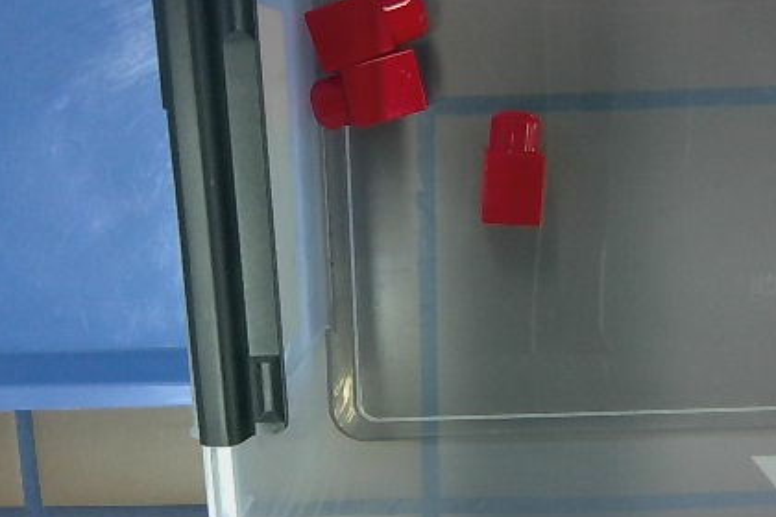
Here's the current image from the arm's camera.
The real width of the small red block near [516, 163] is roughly 31 mm.
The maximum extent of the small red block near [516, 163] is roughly 57 mm.
